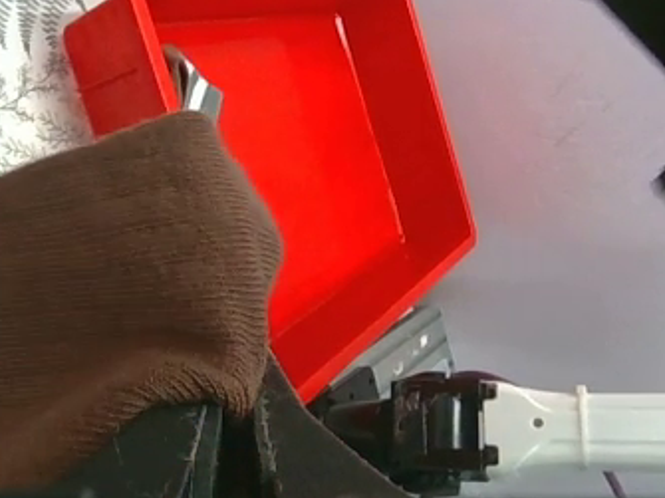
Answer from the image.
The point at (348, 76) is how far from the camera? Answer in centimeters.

Roughly 81.8 centimeters.

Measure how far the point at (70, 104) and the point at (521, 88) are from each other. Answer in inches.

19.0 inches or so.

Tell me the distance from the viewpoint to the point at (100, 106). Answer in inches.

Close to 18.7 inches.

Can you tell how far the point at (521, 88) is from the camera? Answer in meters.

Looks like 0.802 meters.

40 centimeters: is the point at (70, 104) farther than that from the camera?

Yes.

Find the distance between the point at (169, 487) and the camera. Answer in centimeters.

Depth: 8.0 centimeters.

